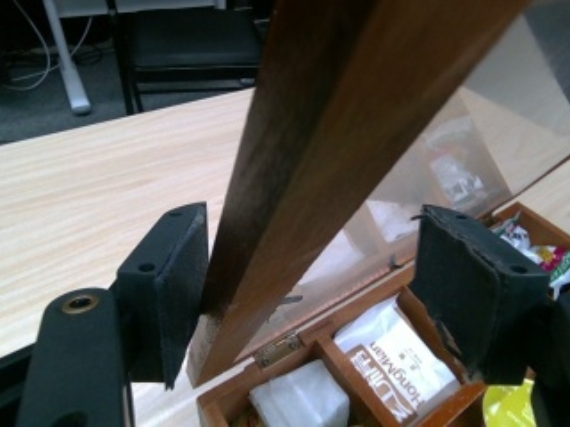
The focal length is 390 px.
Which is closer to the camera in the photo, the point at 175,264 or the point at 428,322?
the point at 175,264

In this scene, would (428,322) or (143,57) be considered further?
(143,57)

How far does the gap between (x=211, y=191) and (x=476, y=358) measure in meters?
0.293

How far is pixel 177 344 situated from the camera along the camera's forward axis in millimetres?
79

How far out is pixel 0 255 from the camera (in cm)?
26.9

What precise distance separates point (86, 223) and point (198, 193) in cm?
9.2

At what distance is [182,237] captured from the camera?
8.0 centimetres

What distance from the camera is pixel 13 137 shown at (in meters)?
1.328

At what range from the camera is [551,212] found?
0.366 m

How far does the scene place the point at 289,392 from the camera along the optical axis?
0.179m

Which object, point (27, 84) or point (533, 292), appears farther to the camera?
point (27, 84)

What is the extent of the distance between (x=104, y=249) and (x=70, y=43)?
195.2 cm

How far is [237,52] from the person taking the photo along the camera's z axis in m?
1.055

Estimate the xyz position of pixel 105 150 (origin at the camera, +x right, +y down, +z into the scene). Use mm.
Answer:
(-172, -61, 368)

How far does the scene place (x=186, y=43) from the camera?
1065mm

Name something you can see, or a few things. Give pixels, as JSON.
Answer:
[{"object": "glass lid", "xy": [332, 134]}]

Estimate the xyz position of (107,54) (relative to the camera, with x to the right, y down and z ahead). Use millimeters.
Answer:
(-863, -777, 1865)

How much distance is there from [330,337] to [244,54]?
3.296ft
